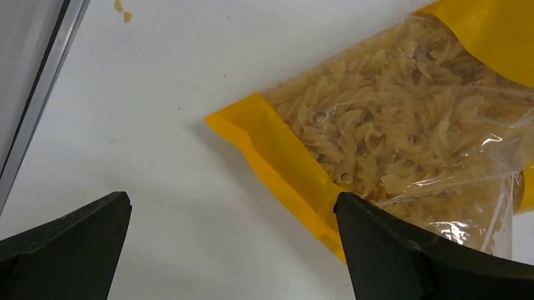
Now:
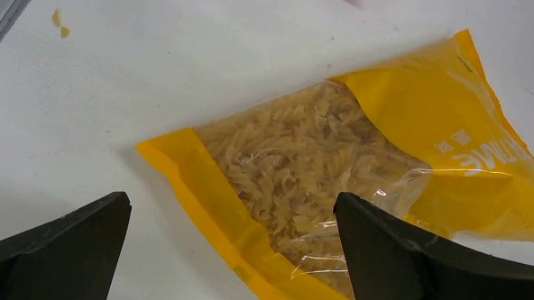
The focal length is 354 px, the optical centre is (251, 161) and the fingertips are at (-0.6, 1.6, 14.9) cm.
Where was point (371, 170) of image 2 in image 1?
[478, 113]
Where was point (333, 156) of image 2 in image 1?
[426, 103]
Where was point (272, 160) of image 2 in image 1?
[351, 116]
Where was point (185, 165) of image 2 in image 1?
[256, 132]
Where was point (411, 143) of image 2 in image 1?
out of view
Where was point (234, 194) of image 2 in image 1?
[311, 158]
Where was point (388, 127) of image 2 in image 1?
[498, 58]
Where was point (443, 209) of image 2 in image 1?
out of view
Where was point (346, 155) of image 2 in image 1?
[443, 100]
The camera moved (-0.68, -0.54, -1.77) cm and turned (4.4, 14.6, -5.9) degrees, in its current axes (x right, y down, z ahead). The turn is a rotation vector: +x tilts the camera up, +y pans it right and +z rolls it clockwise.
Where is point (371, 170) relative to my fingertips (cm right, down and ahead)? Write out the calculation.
Match in image 1: (478, 113)
Lens distortion: small
Corrected for the turn = (478, 113) rotated by (-4.4, -14.6, 5.9) degrees = (368, 161)
Parallax in y = 161 - 170 = -9 px, too small to triangulate
Depth ≈ 21.0 cm
Right of the camera = (x - centre x) · depth / focal length = (371 - 251) · 21.0 / 354 = 7.1 cm
Down from the camera = (y - centre y) · depth / focal length = (170 - 161) · 21.0 / 354 = 0.5 cm
From the fingertips = (right, down, depth) - fingertips = (7.1, 0.5, 21.0) - (-0.6, 1.6, 14.9) = (7.7, -1.1, 6.1) cm
Would the fingertips close on that exact spot? no
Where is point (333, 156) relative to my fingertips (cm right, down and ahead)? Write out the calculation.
Match in image 1: (426, 103)
Lens distortion: small
Corrected for the turn = (426, 103) rotated by (-4.4, -14.6, 5.9) degrees = (327, 147)
Parallax in y = 147 - 156 = -9 px, too small to triangulate
Depth ≈ 21.5 cm
Right of the camera = (x - centre x) · depth / focal length = (333 - 251) · 21.5 / 354 = 5.0 cm
Down from the camera = (y - centre y) · depth / focal length = (156 - 161) · 21.5 / 354 = -0.3 cm
From the fingertips = (right, down, depth) - fingertips = (5.0, -0.3, 21.5) - (-0.6, 1.6, 14.9) = (5.6, -1.9, 6.6) cm
Would the fingertips close on that exact spot? no
